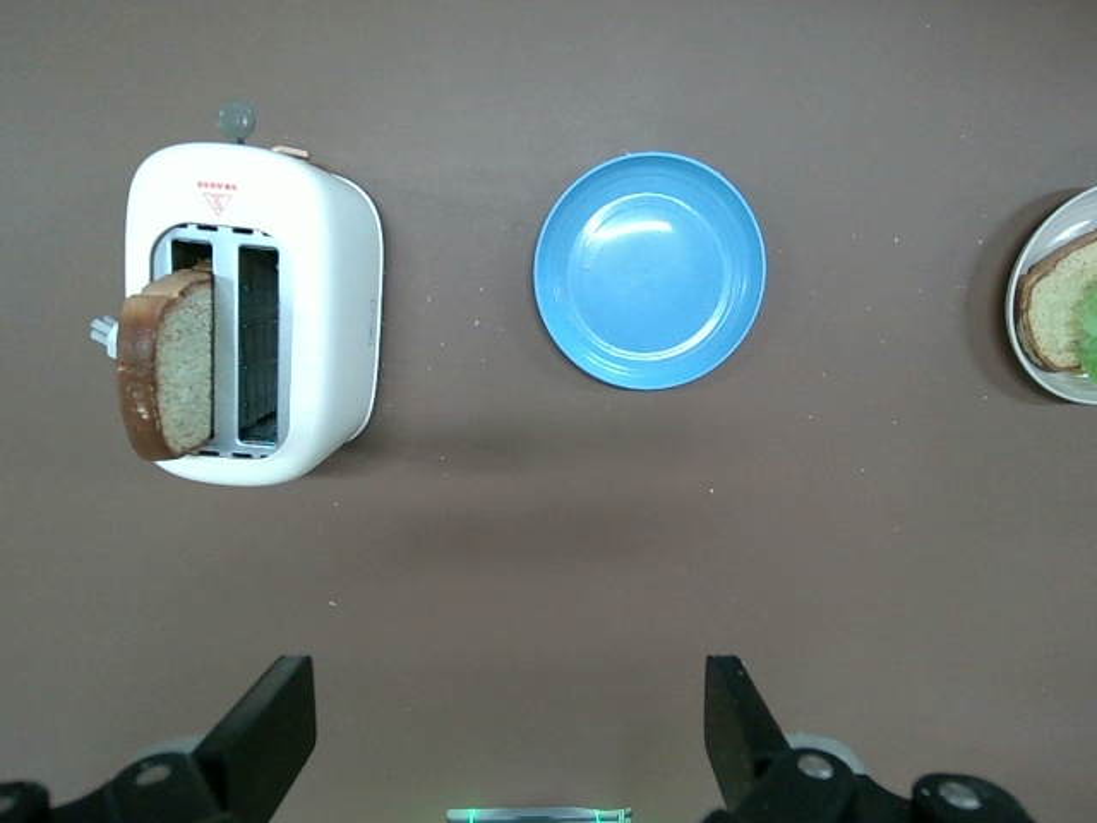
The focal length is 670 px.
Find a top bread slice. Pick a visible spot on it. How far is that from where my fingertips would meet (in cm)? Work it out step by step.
Where the fingertips would meet: at (512, 670), depth ≈ 16.4 cm
Top bread slice: at (165, 326), depth ≈ 36.5 cm
Ahead = object depth − fingertip depth = 36.5 − 16.4 = 20.1 cm
Right of the fingertips ≈ -20.5 cm
Down from the fingertips ≈ -11.3 cm
Straight-line distance = √(ahead² + right² + down²) = √(20.1² + (-20.5)² + (-11.3)²) = 30.9 cm
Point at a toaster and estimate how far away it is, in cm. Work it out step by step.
Pixel: (287, 230)
Edge pixels: (254, 146), (254, 484)
Size in pixels = 484 − 146 = 338 px
True size ≈ 21.7 cm
Distance = focal length × true size / size in pixels = 670 × 21.7 / 338 = 43.0 cm
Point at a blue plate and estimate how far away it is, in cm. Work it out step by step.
Pixel: (648, 261)
Edge pixels: (649, 153), (649, 388)
Size in pixels = 388 − 153 = 235 px
True size ≈ 19.8 cm
Distance = focal length × true size / size in pixels = 670 × 19.8 / 235 = 56.5 cm
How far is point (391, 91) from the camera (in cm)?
54.9
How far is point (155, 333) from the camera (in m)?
0.354
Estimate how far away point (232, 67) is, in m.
0.540
